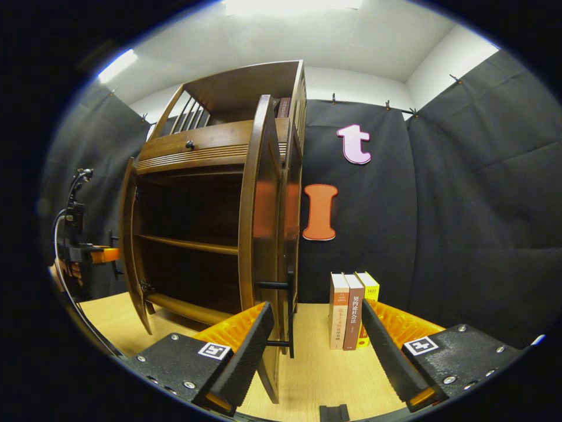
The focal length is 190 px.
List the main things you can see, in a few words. Wooden cabinet, books, two wall letters, black curtains, gripper fingers, table
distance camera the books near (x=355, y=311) About 17.0 in.
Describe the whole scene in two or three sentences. A dark wooden cabinet with its doors open stands on a light wooden surface, next to a few upright books. Black fabric hangs behind it, with two decorative letters on it. The dark and orange fingers of a gripper reach in from the bottom of the view.
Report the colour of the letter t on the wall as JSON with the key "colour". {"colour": "pink"}
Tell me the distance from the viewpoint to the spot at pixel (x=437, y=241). About 27.4 in.
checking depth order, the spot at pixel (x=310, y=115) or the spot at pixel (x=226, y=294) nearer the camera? The spot at pixel (x=226, y=294).
